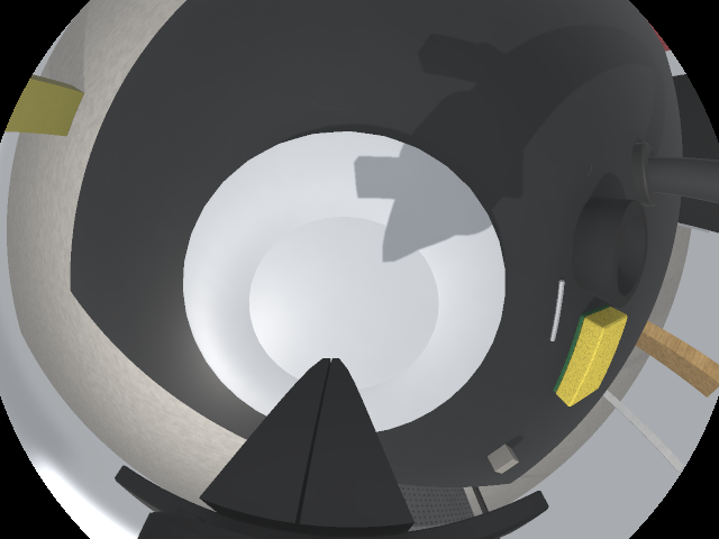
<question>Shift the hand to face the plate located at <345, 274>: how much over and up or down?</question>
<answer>0.4 cm right, then 2.3 cm up.</answer>
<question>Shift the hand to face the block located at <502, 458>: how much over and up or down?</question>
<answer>20.6 cm right, then 23.7 cm down.</answer>
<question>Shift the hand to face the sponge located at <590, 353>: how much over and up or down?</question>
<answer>25.3 cm right, then 6.0 cm down.</answer>
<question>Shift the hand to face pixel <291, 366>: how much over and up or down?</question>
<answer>3.7 cm left, then 4.6 cm down.</answer>
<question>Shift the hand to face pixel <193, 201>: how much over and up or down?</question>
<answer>9.9 cm left, then 7.4 cm up.</answer>
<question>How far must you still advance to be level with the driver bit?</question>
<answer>About 6.4 cm.</answer>
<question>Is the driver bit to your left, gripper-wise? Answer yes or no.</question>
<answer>No.</answer>
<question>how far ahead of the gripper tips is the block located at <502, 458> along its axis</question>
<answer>About 4.9 cm.</answer>
